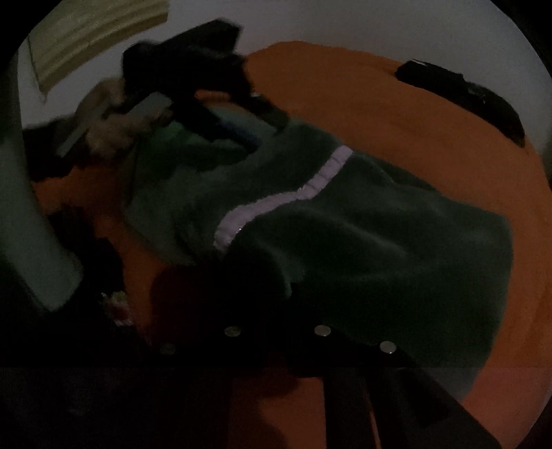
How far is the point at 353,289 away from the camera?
13.0cm

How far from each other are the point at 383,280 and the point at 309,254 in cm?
5.5

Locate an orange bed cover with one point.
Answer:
(414, 137)

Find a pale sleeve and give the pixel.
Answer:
(27, 225)

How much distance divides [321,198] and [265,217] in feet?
0.157

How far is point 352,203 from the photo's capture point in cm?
15.9

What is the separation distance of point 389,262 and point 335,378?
0.097 metres

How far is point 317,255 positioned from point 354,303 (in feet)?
0.136

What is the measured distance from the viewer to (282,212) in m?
0.152

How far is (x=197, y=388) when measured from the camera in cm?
5.3

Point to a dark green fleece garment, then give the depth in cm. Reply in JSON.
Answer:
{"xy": [379, 241], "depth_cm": 13.9}

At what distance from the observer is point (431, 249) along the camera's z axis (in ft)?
0.435

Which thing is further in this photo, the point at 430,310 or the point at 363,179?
the point at 363,179

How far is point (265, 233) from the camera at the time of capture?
146 millimetres

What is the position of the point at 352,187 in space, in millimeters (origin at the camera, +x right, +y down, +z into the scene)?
(63, -36, 167)

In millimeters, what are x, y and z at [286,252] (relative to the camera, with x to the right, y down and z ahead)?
(6, 14, 143)

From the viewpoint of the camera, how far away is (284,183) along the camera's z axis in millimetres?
170

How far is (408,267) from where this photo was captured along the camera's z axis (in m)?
0.130
